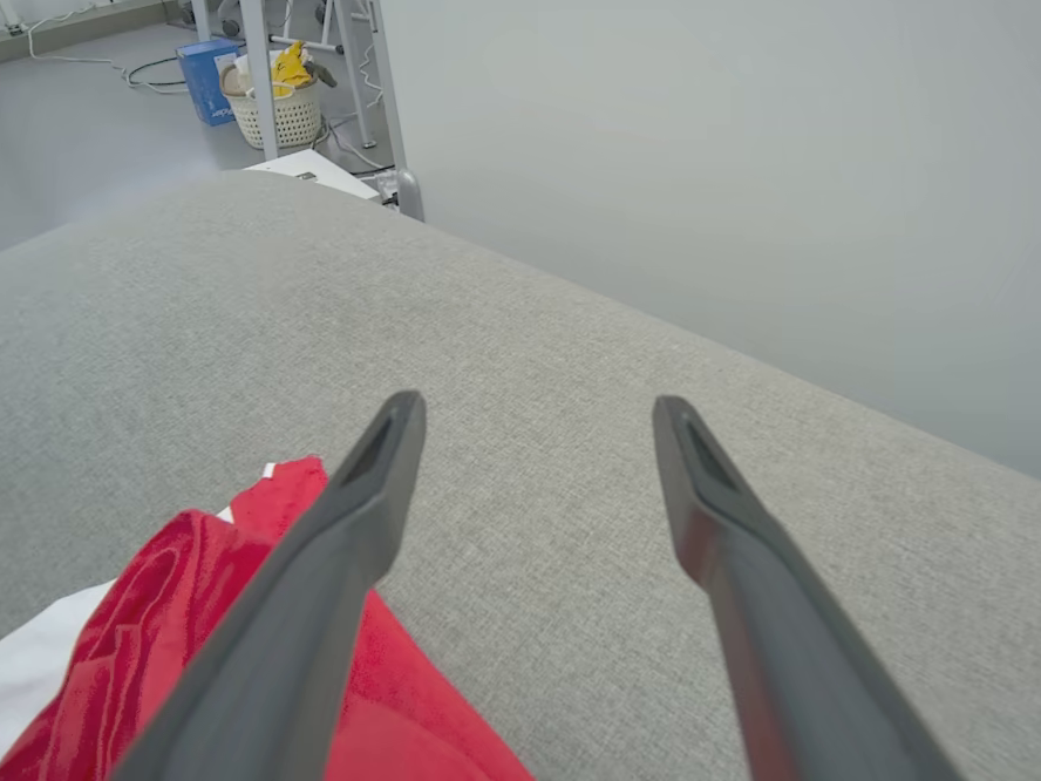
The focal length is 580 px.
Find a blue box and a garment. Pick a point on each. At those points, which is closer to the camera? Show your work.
Blue box: pixel (209, 55), depth: about 165.4 cm
Garment: pixel (412, 732), depth: about 19.2 cm
Depths: 19.2 < 165.4
Answer: garment
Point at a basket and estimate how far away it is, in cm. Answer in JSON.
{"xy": [298, 110], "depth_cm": 149.8}
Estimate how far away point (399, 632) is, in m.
0.221
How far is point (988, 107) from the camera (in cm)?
35.7
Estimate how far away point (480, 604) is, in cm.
24.0
